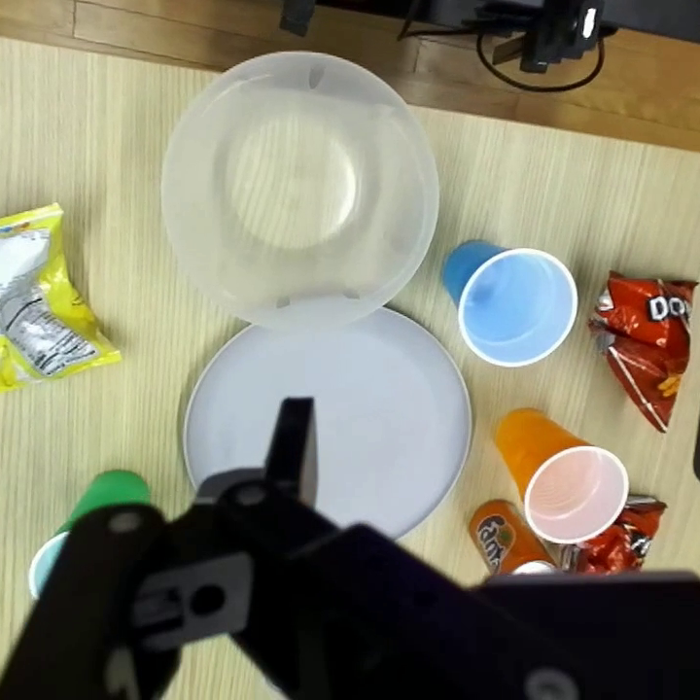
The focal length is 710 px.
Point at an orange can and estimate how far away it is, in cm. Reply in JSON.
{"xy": [496, 535], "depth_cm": 68.3}
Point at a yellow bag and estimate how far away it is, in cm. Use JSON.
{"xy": [12, 300], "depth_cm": 53.2}
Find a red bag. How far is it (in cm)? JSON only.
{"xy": [645, 340], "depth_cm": 62.9}
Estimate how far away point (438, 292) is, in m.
0.650
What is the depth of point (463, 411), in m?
0.683
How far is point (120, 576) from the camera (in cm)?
9.6
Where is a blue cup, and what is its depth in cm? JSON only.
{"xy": [514, 306], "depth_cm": 60.4}
